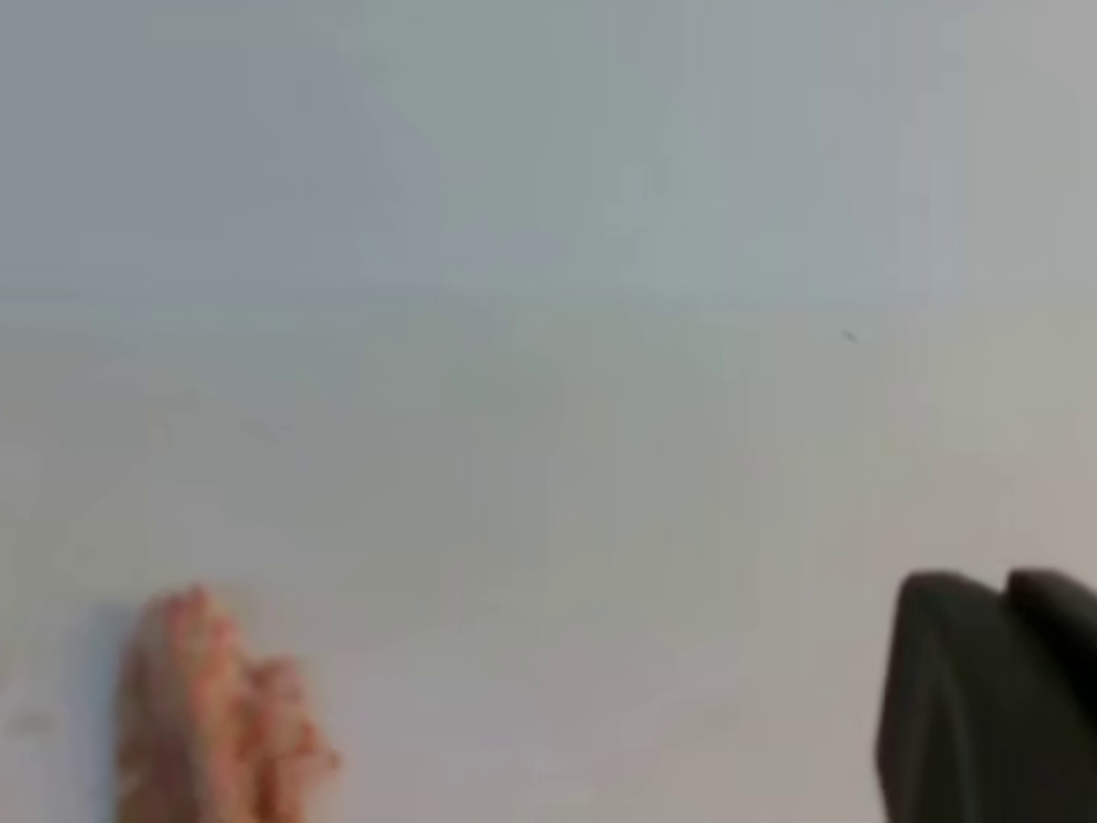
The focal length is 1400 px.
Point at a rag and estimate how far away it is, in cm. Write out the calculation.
Location: (215, 731)
Opposite edges: (116, 704), (309, 704)
Size in pixels = 309 - 116 = 193 px
Real size ≈ 6.2 cm
Depth = focal length × real size / size in pixels = 1400 × 6.2 / 193 = 45.0 cm
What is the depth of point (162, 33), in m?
0.565
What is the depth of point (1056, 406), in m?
0.613
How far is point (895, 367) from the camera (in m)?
0.622
